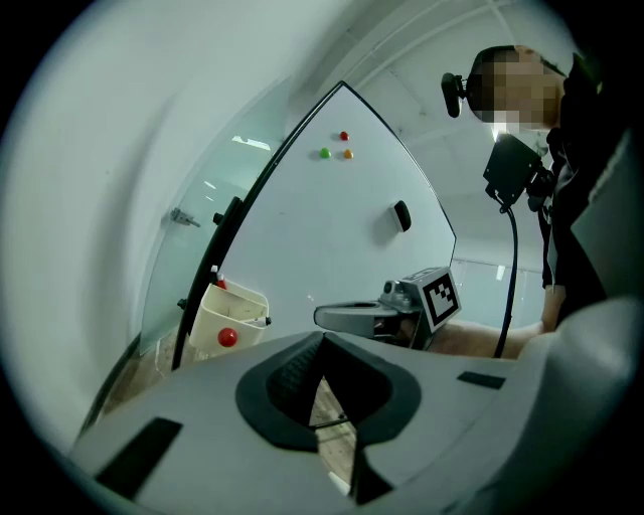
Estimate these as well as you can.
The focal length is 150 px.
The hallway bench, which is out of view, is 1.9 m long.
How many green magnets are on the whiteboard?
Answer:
There is one green magnet on the whiteboard.
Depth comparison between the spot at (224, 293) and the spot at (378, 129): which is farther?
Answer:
It would be the spot at (378, 129).
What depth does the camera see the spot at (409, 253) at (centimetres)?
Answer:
It's roughly 59 cm from the lens.
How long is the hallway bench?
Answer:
1.9 m
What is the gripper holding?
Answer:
Nothing.
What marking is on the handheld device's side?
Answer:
It has a black and white square marker pattern, like a fiducial tag.
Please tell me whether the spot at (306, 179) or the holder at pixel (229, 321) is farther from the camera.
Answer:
Probably the spot at (306, 179).
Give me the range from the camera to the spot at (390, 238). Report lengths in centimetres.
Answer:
Maybe 52 cm.
